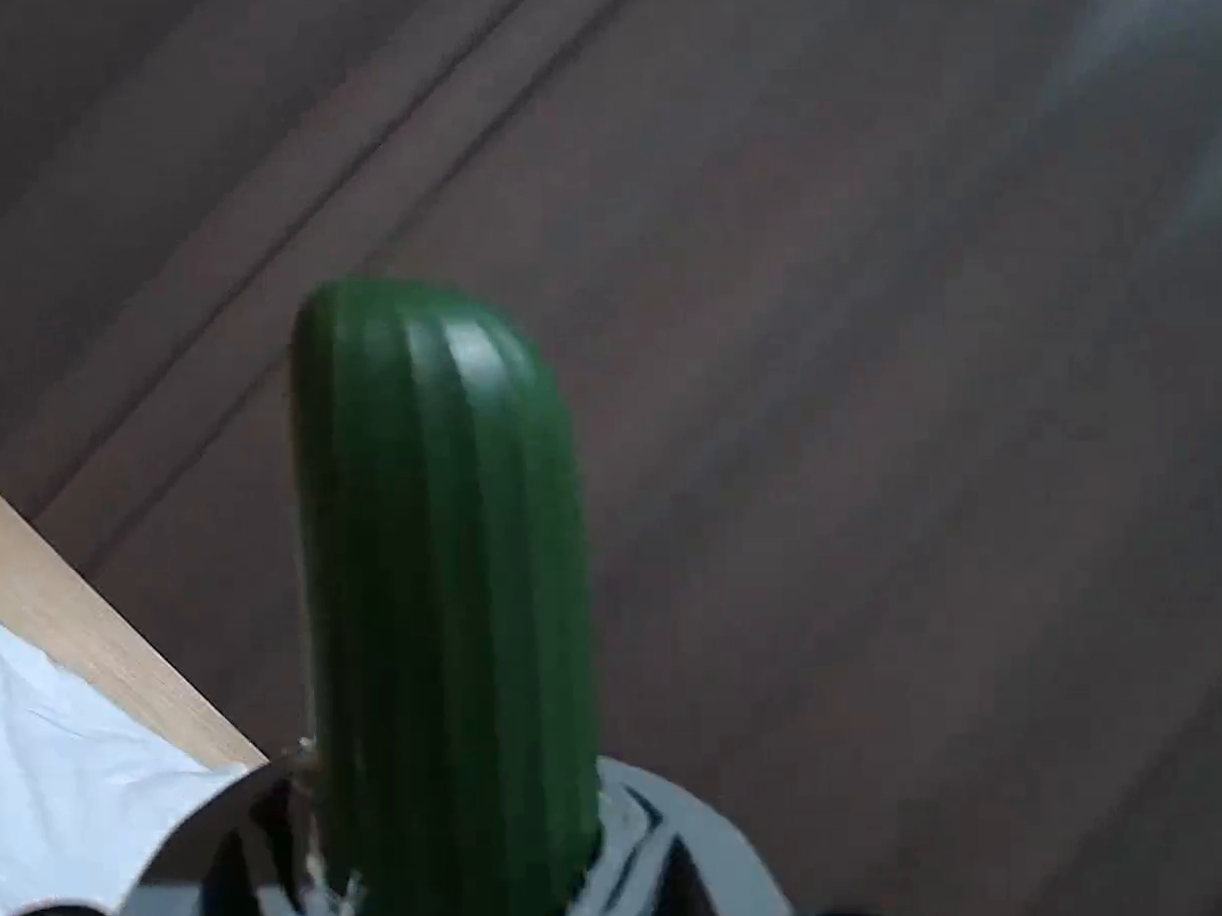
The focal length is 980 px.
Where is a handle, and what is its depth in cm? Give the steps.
Pixel: (444, 660)
Opposite edges: (309, 684), (592, 666)
Size in the image = sqrt((592 - 309)^2 + (684 - 666)^2) = 284 px
Actual size: about 2.7 cm
Depth = focal length * actual size / size in the image = 980 * 2.7 / 284 = 9.3 cm
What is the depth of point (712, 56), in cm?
107.2
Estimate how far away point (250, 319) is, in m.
1.07
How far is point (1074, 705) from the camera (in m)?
1.05
